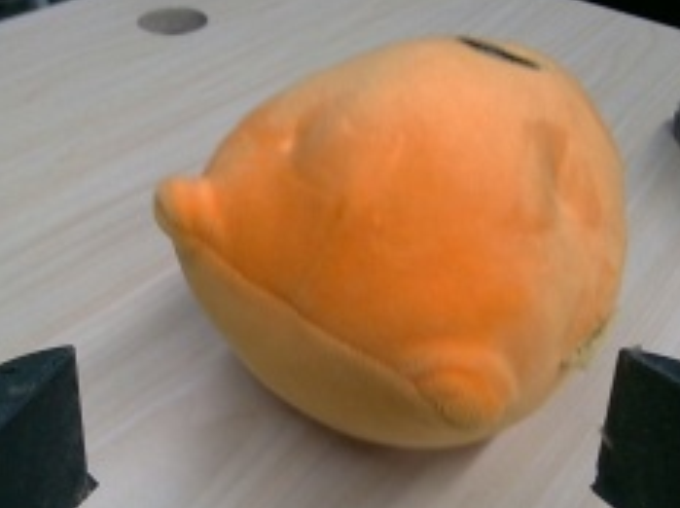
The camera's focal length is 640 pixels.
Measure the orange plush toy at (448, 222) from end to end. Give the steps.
Real size: about 12.1 cm
Opposite edges: (242, 360), (599, 122)
Size in the image = sqrt((599 - 242)^2 + (360 - 122)^2) = 429 px
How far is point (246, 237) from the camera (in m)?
0.162
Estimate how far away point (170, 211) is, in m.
0.170
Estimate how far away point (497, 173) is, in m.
0.151
